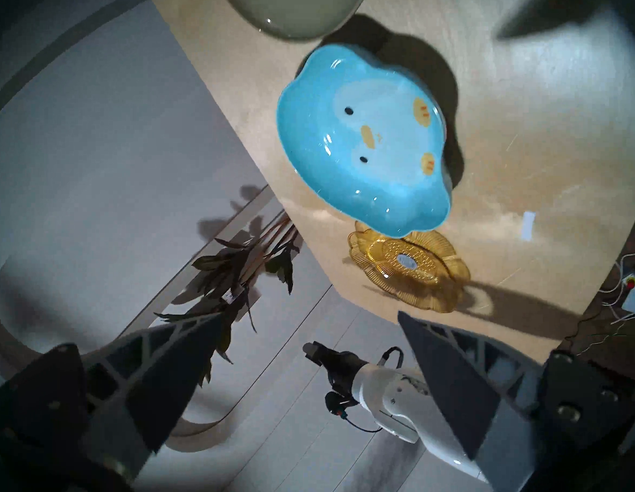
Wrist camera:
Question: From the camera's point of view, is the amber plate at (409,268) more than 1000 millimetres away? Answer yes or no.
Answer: no

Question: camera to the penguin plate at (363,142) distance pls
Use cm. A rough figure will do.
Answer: 32 centimetres

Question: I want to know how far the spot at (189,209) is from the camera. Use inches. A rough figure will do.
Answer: 62 inches

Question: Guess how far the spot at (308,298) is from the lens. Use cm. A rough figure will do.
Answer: 253 centimetres

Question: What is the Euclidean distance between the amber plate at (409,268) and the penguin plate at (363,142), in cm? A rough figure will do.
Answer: 26 centimetres

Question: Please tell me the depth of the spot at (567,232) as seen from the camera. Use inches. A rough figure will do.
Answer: 9 inches

